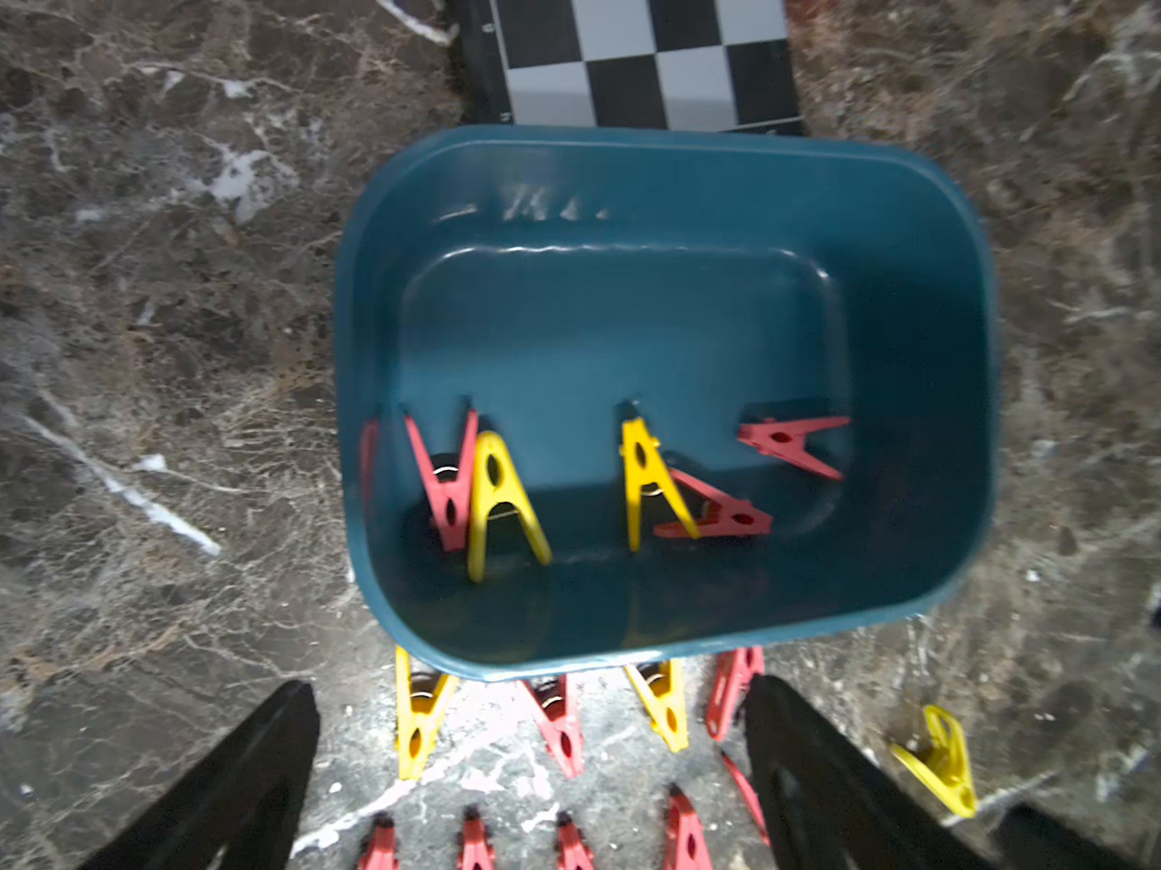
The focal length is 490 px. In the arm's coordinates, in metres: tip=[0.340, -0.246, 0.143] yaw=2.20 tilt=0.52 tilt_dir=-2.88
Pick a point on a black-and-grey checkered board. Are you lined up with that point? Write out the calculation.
Black-and-grey checkered board: pixel (669, 64)
Spot straight below the gripper: (471, 557)
Gap right in the image ≈ 0.081 m
Gap up in the image ≈ 0.192 m
Image right, in the arm's axes = (cos(yaw), sin(yaw)) = (cos(2.20), sin(2.20)) = (-0.589, 0.808)
Image up, in the arm's axes = (-sin(yaw), cos(yaw)) = (-0.808, -0.589)
Move = gap right × image right + gap up × image up = 0.081 × (-0.589, 0.808) + 0.192 × (-0.808, -0.589) = (-0.203, -0.048) m
New position = tip + move = (0.340, -0.246) + (-0.203, -0.048) = (0.137, -0.294) m
Distance to move = √((-0.203)² + (-0.048)²) = 0.209 m
Lined up (within 0.02 m)? 0.209 ≥ 0.02, so no
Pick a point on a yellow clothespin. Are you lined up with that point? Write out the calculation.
Yellow clothespin: pixel (945, 771)
Spot straight below the gripper: (471, 557)
Gap right in the image ≈ 0.250 m
Gap up in the image ≈ -0.122 m
Image right, in the arm's axes = (cos(yaw), sin(yaw)) = (cos(2.20), sin(2.20)) = (-0.589, 0.808)
Image up, in the arm's axes = (-sin(yaw), cos(yaw)) = (-0.808, -0.589)
Move = gap right × image right + gap up × image up = 0.250 × (-0.589, 0.808) + (-0.122) × (-0.808, -0.589) = (-0.049, 0.274) m
New position = tip + move = (0.340, -0.246) + (-0.049, 0.274) = (0.291, 0.028) m
Distance to move = √((-0.049)² + 0.274²) = 0.278 m
Lined up (within 0.02 m)? 0.278 ≥ 0.02, so no
